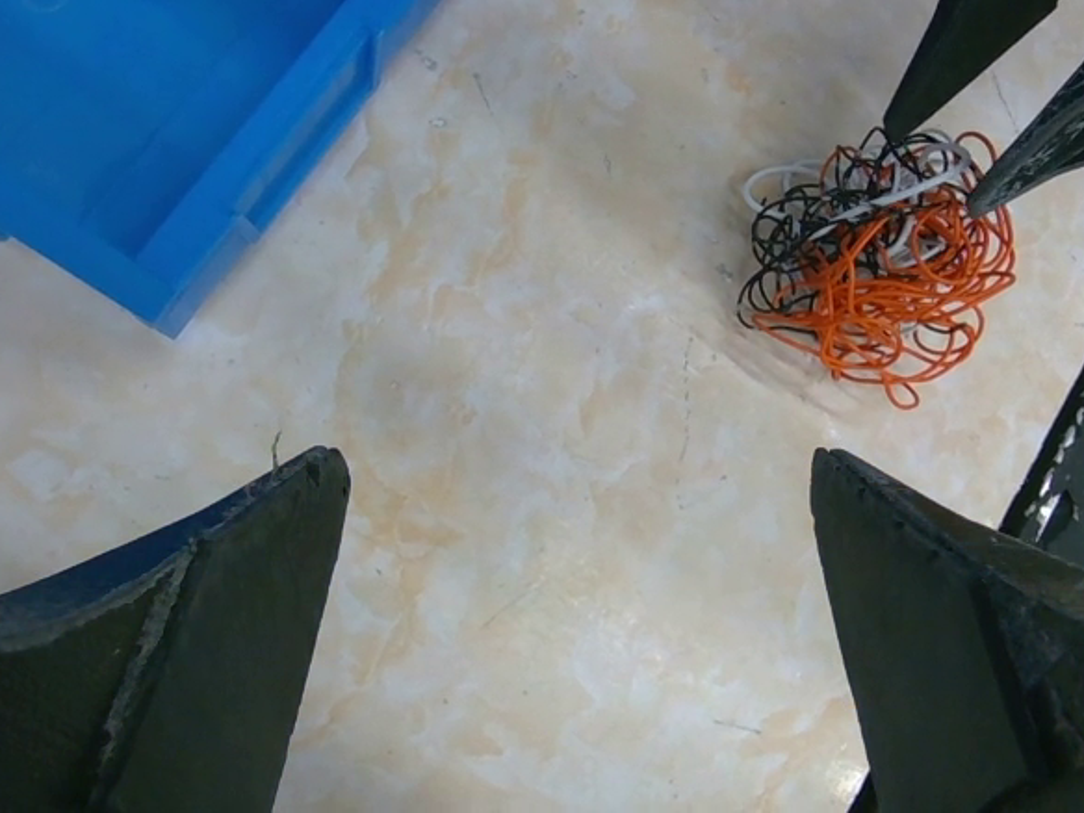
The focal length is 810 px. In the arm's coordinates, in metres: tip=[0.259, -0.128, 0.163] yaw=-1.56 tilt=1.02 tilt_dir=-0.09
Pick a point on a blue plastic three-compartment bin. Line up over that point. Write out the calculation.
Blue plastic three-compartment bin: pixel (101, 78)
Where the gripper would land: (507, 478)
Gap right in the image ≈ -0.147 m
Gap up in the image ≈ 0.138 m
Image right, in the arm's axes = (cos(yaw), sin(yaw)) = (cos(-1.56), sin(-1.56)) = (0.011, -1.000)
Image up, in the arm's axes = (-sin(yaw), cos(yaw)) = (1.000, 0.011)
Move = gap right × image right + gap up × image up = -0.147 × (0.011, -1.000) + 0.138 × (1.000, 0.011) = (0.136, 0.149) m
New position = tip + move = (0.259, -0.128) + (0.136, 0.149) = (0.395, 0.021) m
Length of the move = √(0.136² + 0.149²) = 0.202 m
Lined up to begin with (within 0.02 m)? 0.202 ≥ 0.02, so no
